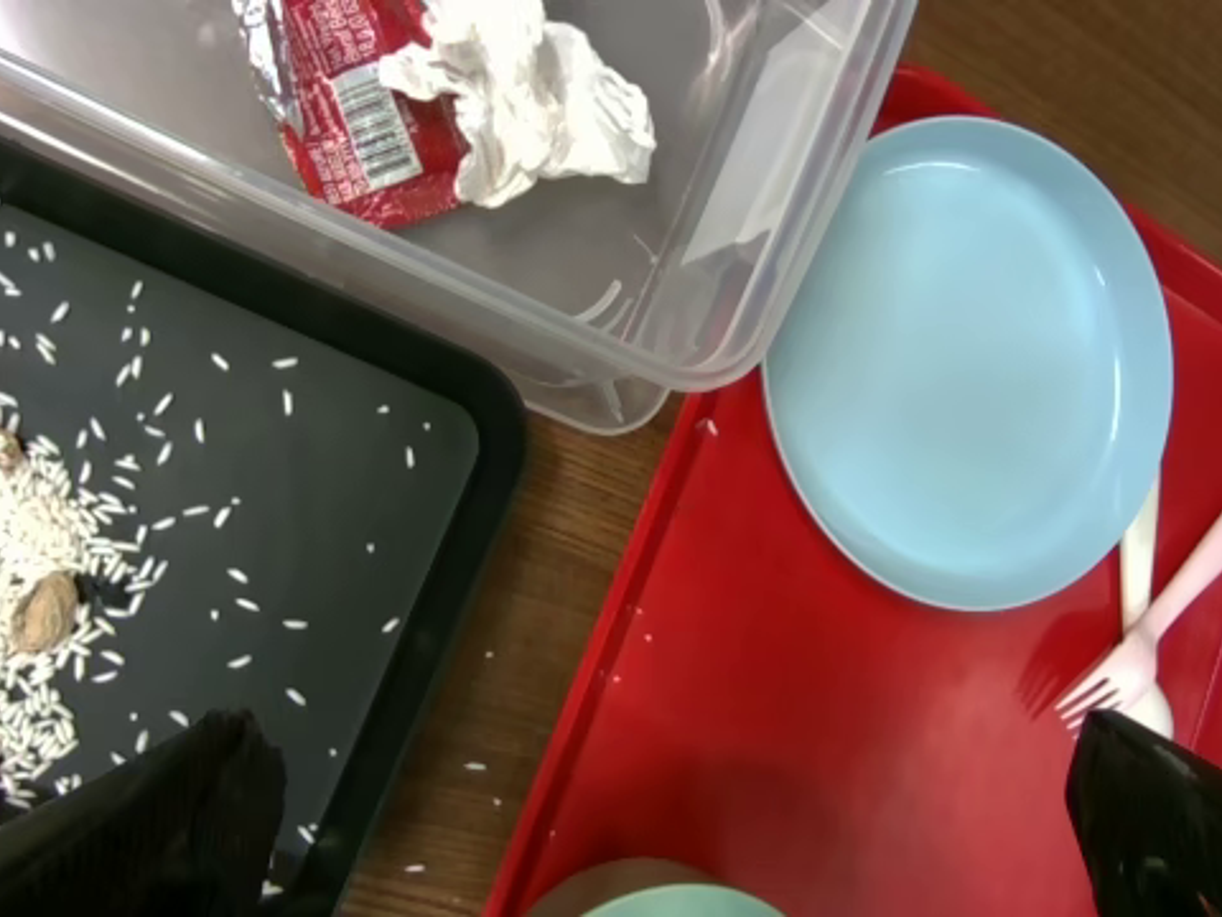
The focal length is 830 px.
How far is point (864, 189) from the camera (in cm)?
30.9
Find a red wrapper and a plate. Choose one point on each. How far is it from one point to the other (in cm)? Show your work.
Red wrapper: pixel (378, 149), depth ≈ 24.4 cm
Plate: pixel (971, 355), depth ≈ 32.7 cm
Difference across the image ≈ 21.1 cm
Depth difference = 32.7 - 24.4 = 8.3 cm
Total distance = √(difference across the image² + depth difference²) = √(21.1² + 8.3²) = 22.7 cm
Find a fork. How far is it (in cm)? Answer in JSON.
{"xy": [1113, 686], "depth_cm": 32.8}
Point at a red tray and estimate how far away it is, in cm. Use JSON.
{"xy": [813, 747], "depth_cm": 30.6}
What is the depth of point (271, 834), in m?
0.10
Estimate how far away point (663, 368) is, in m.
0.18
